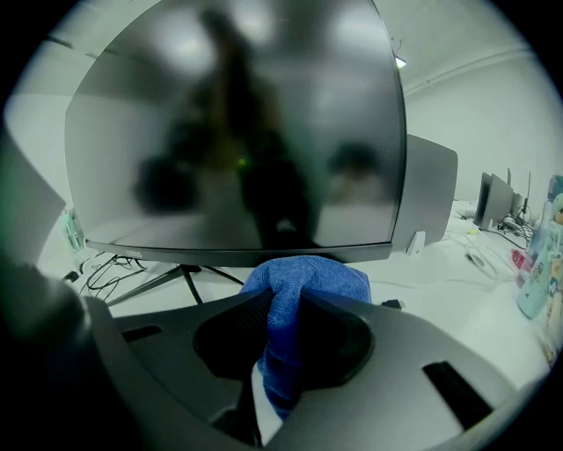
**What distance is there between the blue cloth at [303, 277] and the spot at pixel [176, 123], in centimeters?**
15.2 centimeters.

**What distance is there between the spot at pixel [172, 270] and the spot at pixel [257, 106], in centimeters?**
29.3 centimeters.

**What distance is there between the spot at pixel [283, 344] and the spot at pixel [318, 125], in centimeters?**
15.6 centimeters.

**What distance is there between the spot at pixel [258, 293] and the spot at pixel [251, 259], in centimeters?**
3.9 centimeters.

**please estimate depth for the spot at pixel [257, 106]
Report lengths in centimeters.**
6.6 centimeters.

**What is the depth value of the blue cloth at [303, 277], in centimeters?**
9.7 centimeters.

